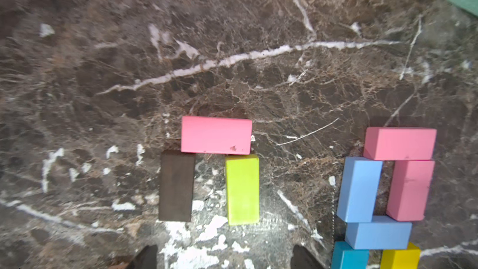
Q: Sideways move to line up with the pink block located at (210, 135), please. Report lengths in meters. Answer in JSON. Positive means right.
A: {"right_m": -0.012}
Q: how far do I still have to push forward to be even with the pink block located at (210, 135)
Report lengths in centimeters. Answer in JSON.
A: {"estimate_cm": 9.3}
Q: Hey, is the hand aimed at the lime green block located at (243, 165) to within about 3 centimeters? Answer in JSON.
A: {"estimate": true}
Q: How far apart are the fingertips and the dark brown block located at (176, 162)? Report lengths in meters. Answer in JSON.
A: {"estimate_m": 0.094}
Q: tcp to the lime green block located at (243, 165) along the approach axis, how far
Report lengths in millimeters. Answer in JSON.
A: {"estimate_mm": 88}
